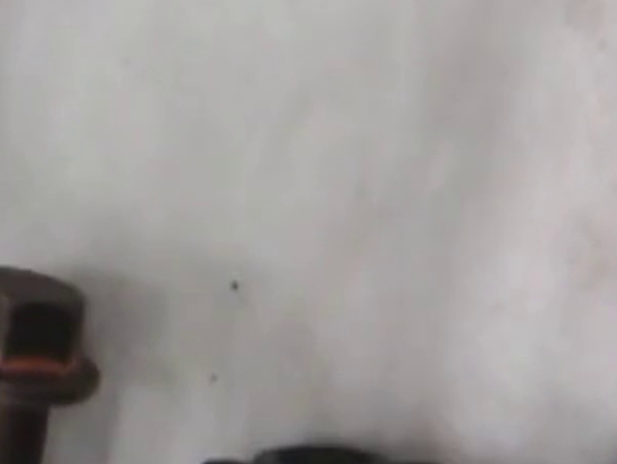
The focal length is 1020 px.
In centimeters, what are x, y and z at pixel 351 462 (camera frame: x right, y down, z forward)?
(0.5, 2.5, 11.0)

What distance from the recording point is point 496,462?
0.383ft

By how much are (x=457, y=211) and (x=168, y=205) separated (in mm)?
33

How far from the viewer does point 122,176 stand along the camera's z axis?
117 mm

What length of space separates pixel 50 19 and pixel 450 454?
6.8 centimetres

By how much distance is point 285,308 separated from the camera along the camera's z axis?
0.12 meters

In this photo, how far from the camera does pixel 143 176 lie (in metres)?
0.12

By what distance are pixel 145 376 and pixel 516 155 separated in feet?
0.16

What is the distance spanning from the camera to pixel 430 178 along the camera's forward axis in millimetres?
115

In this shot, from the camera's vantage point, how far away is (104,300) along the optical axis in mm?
118

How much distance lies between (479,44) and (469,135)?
0.40 inches

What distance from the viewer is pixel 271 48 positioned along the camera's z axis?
0.378ft

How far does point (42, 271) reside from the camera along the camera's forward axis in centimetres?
11.8

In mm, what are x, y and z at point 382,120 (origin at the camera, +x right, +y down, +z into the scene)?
(8, -13, 115)

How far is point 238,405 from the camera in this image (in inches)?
4.64

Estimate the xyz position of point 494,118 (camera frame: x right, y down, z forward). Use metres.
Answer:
(0.021, -0.013, 0.115)

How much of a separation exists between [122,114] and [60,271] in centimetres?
1.9
